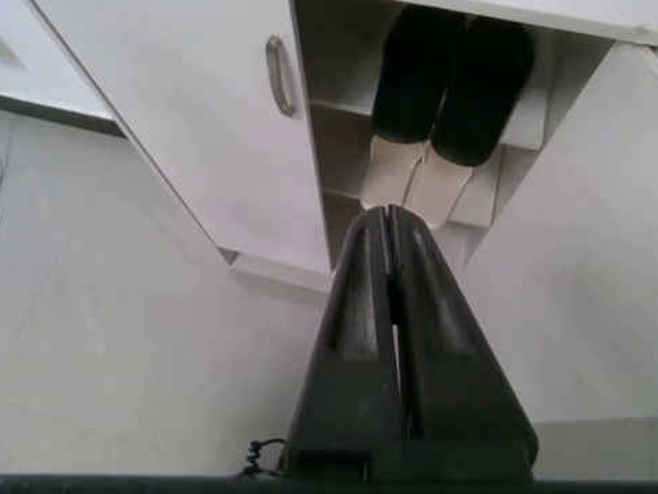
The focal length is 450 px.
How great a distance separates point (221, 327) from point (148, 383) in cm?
21.7

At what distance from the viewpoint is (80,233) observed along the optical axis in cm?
126.1

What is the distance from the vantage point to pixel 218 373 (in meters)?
1.101

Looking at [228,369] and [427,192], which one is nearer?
[427,192]

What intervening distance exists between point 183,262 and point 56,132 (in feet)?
1.911

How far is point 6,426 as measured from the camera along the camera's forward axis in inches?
44.51

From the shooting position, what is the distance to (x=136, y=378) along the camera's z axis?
1.124m

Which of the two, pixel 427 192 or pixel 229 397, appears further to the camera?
pixel 229 397

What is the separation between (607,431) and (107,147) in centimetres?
147.5

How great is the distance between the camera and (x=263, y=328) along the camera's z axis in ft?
3.663

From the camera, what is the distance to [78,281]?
1217 millimetres

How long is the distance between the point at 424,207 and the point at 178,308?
2.324 ft

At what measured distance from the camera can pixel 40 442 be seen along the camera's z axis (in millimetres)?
1109

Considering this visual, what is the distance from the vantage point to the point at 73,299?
1.204 meters

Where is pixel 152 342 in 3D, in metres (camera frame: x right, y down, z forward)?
(-0.438, 0.237, 1.143)

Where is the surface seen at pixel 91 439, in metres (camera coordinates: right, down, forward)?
(-0.563, 0.458, 1.094)

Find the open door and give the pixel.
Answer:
(632, 261)
